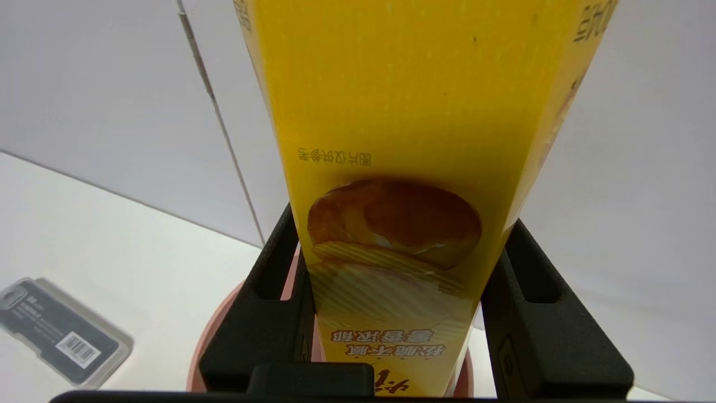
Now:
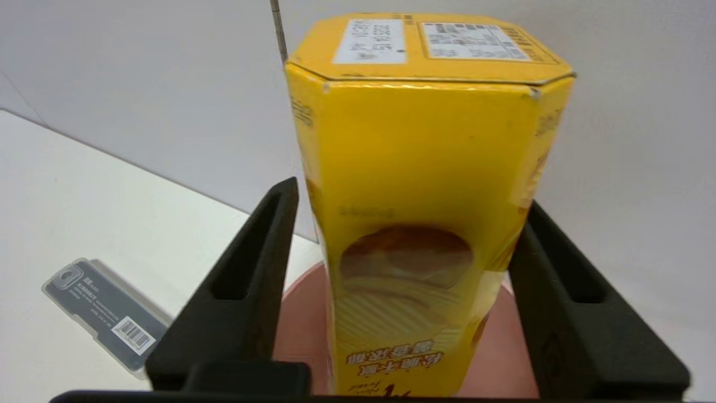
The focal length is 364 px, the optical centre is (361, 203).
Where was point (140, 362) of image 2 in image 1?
[87, 374]
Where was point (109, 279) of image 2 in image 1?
[55, 296]
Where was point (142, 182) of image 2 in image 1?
[90, 198]
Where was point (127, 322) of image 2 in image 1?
[72, 337]
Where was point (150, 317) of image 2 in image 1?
[97, 331]
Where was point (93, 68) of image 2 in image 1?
[29, 88]
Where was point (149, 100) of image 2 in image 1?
[88, 119]
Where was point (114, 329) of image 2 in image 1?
[58, 345]
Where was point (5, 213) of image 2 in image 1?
out of view
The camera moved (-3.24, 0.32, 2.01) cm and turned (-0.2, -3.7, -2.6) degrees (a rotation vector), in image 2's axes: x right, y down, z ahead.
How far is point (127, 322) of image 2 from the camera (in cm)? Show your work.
Match in image 1: (72, 337)
Lens distortion: small
Without the rotation = (72, 337) rotated by (0.2, 3.7, 2.6) degrees = (103, 317)
Disparity in x = 103 - 127 = -24 px
Pixels from centre = 103 - 361 = -258 px
Depth = (focal length * move right - pixels from centre * move ahead) / disparity = (364 * (-3.24) - (-258) * 2.01) / (-24) = (-1179.36 - (-518.58)) / (-24) = -660.78 / (-24) = 27.5 cm
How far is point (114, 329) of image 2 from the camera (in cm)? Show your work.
Match in image 1: (58, 345)
Lens distortion: small
Without the rotation = (58, 345) rotated by (0.2, 3.7, 2.6) degrees = (90, 324)
Disparity in x = 90 - 114 = -24 px
Pixels from centre = 90 - 361 = -271 px
Depth = (focal length * move right - pixels from centre * move ahead) / disparity = (364 * (-3.24) - (-271) * 2.01) / (-24) = (-1179.36 - (-544.71)) / (-24) = -634.65 / (-24) = 26.4 cm
